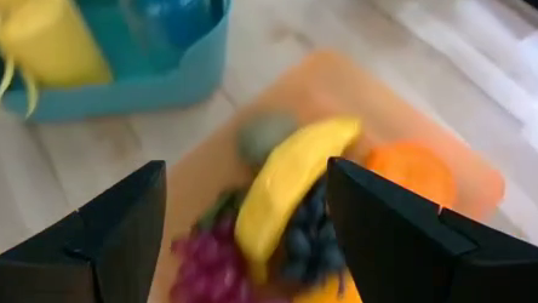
[request] To pick up the green fruit at (263, 132), how wide is it across? I need it in inches.
[reply] 1.3 inches
[request] Give me the depth of the green fruit at (263, 132). I need it in inches.
[reply] 12.7 inches
[request] Longest visible extent of the green fruit at (263, 132)? I need it in inches.
[reply] 2.1 inches
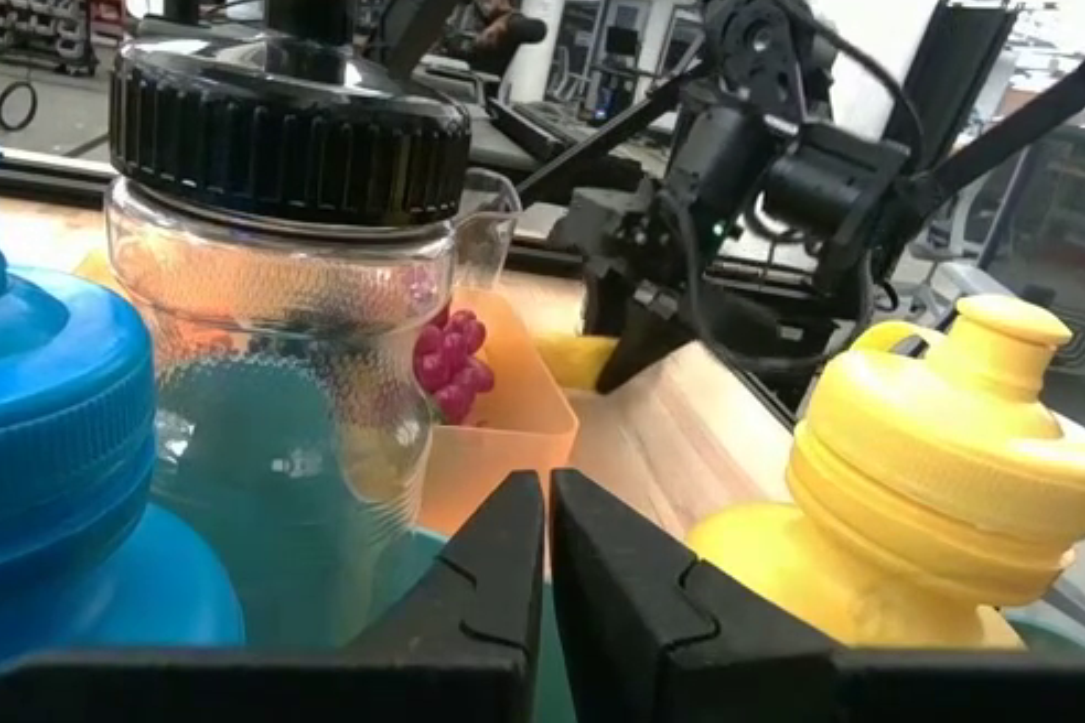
[request] Give me the depth of the black lid. I need it in inches.
[reply] 4.5 inches
[request] Longest visible extent of the black lid? I need it in inches.
[reply] 2.4 inches
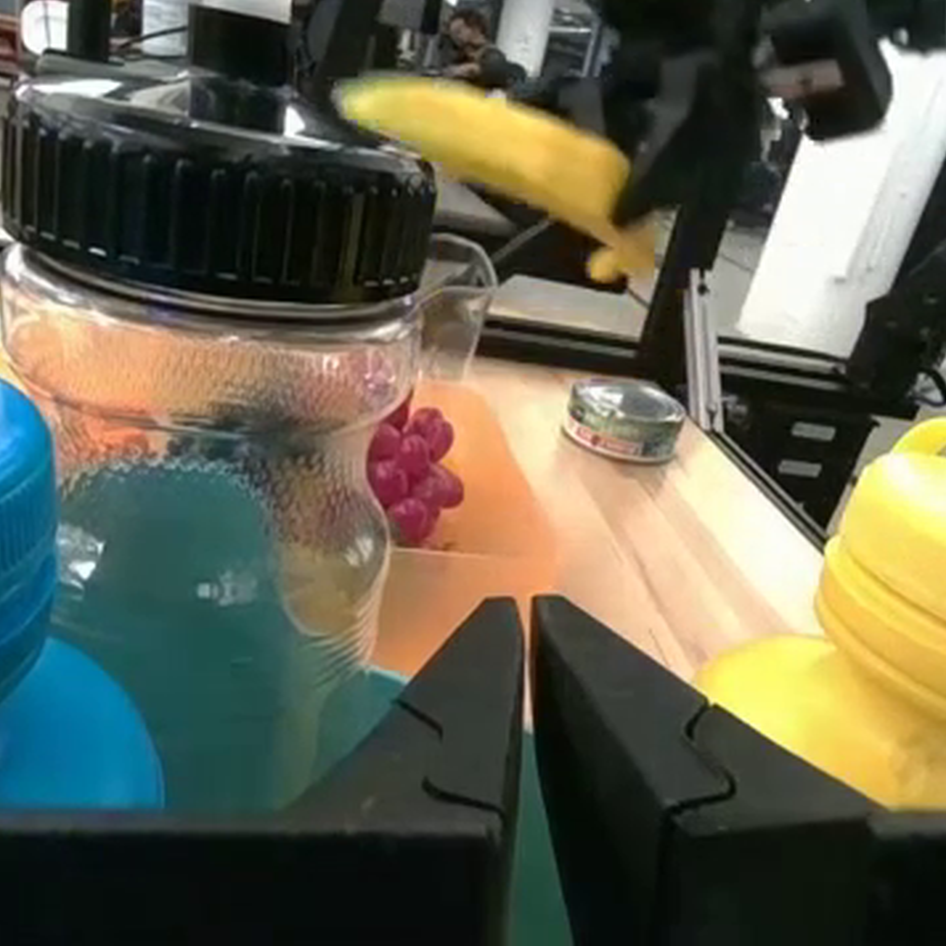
[request] Give me the depth of the black lid. I need it in inches.
[reply] 4.4 inches
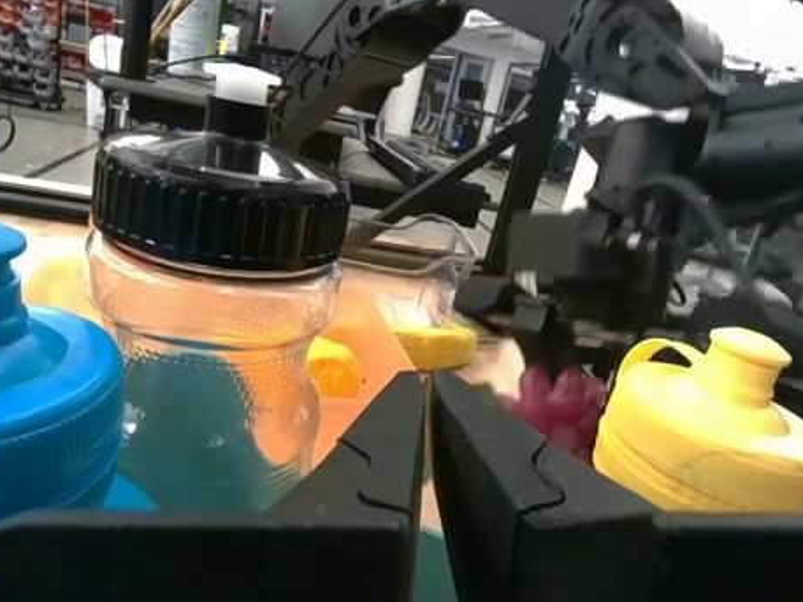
[request] Give me the depth of the black lid. I need it in inches.
[reply] 5.0 inches
